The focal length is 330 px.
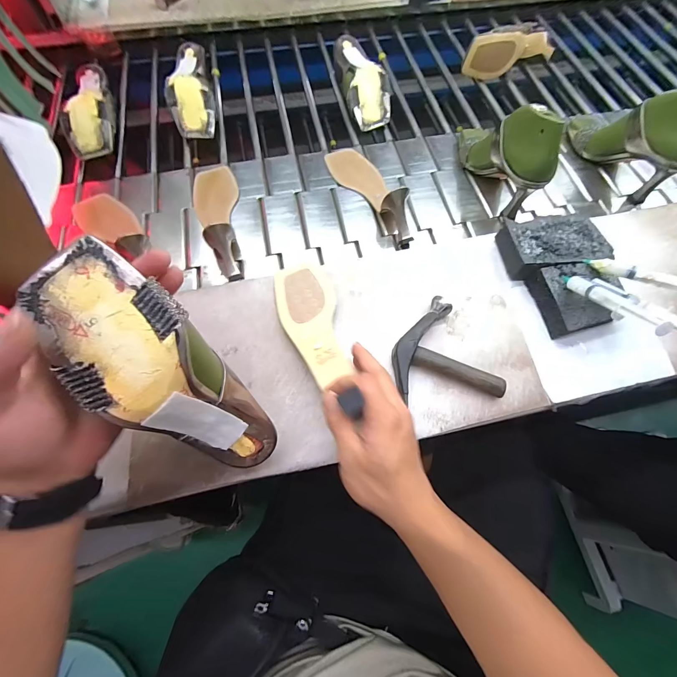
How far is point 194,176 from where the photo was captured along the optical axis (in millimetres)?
585

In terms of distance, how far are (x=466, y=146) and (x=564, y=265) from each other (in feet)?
1.052

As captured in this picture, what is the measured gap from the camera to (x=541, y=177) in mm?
468

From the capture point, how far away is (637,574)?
0.777 metres

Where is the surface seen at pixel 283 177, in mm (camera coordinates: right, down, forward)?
(-100, -292, 588)

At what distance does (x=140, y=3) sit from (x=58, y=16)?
0.586 feet

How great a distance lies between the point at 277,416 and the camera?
1.230 ft

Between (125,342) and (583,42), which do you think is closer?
(125,342)

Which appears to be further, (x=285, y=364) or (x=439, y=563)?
(x=285, y=364)

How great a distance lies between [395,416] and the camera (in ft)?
0.958

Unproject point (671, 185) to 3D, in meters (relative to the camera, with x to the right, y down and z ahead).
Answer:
(0.618, -0.285, 0.603)

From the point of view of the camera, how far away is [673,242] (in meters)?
0.481

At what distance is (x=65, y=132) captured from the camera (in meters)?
0.553

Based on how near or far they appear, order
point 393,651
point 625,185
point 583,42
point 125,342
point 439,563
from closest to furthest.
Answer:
point 125,342, point 439,563, point 393,651, point 625,185, point 583,42

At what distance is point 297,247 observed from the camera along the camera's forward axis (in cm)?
52.9

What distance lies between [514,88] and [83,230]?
3.035 ft

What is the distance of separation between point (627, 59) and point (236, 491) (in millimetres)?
1411

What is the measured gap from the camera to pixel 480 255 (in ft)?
1.591

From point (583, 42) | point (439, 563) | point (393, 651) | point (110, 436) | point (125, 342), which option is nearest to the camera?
point (125, 342)

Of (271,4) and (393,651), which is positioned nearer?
(393,651)

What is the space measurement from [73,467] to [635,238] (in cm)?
71.8

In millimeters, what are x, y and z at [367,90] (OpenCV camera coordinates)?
(55, -475, 622)

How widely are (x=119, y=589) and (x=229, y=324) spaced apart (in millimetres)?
1036
